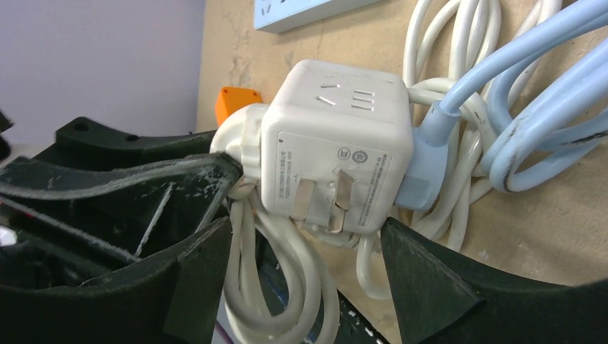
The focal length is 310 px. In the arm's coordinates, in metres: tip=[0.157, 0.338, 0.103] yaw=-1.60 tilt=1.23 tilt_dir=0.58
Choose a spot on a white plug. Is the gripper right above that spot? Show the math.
White plug: pixel (336, 137)
Spot straight below the gripper: (305, 231)
Error right in the picture ≈ 0.044 m
Error up in the picture ≈ 0.036 m
Picture right, in the arm's axes = (cos(yaw), sin(yaw)) = (cos(-1.60), sin(-1.60)) = (-0.029, -1.000)
Picture up, in the arm's axes = (-sin(yaw), cos(yaw)) = (1.000, -0.029)
Move = error right × picture right + error up × picture up = 0.044 × (-0.029, -1.000) + 0.036 × (1.000, -0.029) = (0.035, -0.045) m
New position = tip + move = (0.157, 0.338) + (0.035, -0.045) = (0.192, 0.293) m
Length of the move = √(0.035² + (-0.045)²) = 0.057 m
Lined up (within 0.02 m)? 0.057 ≥ 0.02, so no
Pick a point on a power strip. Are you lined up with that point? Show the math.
Power strip: pixel (279, 14)
Spot straight below the gripper: (305, 231)
Error right in the picture ≈ -0.118 m
Error up in the picture ≈ 0.184 m
Picture right, in the arm's axes = (cos(yaw), sin(yaw)) = (cos(-1.60), sin(-1.60)) = (-0.029, -1.000)
Picture up, in the arm's axes = (-sin(yaw), cos(yaw)) = (1.000, -0.029)
Move = error right × picture right + error up × picture up = -0.118 × (-0.029, -1.000) + 0.184 × (1.000, -0.029) = (0.187, 0.113) m
New position = tip + move = (0.157, 0.338) + (0.187, 0.113) = (0.344, 0.451) m
Length of the move = √(0.187² + 0.113²) = 0.218 m
Lined up (within 0.02 m)? 0.218 ≥ 0.02, so no
